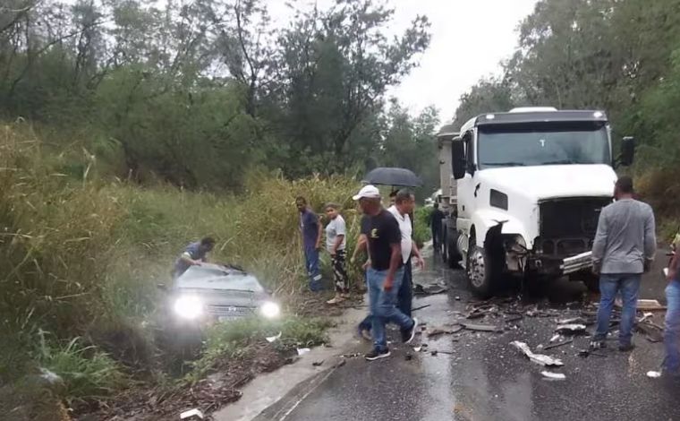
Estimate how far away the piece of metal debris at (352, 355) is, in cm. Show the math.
Opposite edges: (341, 356), (362, 354)
Real size: about 23.6 cm
Apparent size = sqrt((362 - 341)^2 + (356 - 354)^2) = 21 px
Focal length: about 670 px
Distance = focal length * real size / apparent size = 670 * 23.6 / 21 = 753.0 cm
